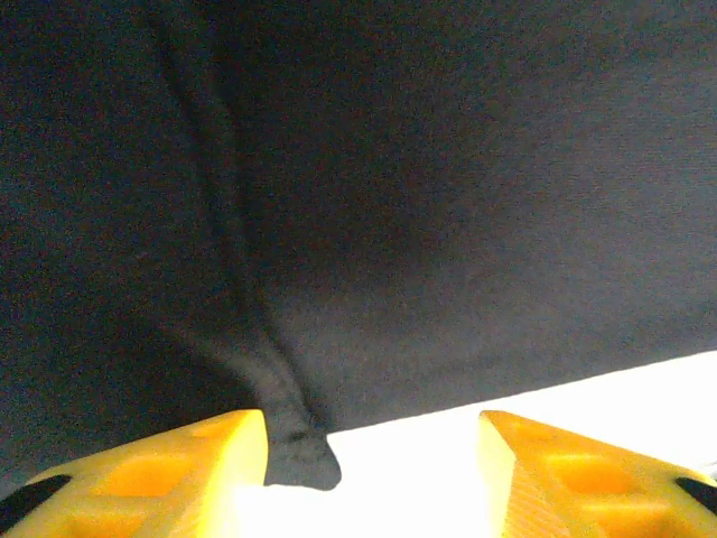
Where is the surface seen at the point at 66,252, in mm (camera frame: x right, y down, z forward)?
(-50, -3, 73)

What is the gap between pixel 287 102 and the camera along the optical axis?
0.229ft

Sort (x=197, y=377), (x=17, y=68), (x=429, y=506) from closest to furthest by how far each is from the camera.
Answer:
(x=17, y=68) < (x=197, y=377) < (x=429, y=506)

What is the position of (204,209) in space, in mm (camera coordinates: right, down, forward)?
(-28, -11, 76)

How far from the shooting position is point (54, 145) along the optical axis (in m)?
0.064

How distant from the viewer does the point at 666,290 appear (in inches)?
5.31

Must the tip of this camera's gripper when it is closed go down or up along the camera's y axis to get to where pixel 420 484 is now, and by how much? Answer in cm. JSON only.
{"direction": "down", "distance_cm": 4.7}

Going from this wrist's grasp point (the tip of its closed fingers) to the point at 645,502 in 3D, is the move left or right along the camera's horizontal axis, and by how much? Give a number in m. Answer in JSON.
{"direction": "right", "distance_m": 0.036}

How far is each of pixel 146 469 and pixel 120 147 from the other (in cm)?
5.1

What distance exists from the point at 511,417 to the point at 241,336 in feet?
0.190

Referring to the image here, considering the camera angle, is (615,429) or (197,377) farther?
(615,429)

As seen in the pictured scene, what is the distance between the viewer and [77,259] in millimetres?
75

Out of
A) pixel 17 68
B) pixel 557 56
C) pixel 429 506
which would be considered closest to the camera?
pixel 17 68

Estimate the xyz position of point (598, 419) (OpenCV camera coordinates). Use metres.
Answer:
(0.096, 0.061, 0.178)

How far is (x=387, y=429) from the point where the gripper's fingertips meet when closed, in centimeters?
4.7

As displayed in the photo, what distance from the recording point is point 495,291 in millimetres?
112

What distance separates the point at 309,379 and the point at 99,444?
0.052m

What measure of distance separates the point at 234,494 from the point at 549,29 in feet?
0.316

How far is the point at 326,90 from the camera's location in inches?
2.78

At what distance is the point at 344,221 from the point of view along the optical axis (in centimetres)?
8.6

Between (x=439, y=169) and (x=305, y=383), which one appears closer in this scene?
(x=439, y=169)

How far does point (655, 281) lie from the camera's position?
0.130 meters

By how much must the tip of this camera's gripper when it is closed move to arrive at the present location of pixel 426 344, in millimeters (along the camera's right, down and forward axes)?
(15, -15, 24)

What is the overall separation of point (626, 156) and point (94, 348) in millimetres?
120

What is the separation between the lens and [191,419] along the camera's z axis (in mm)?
108
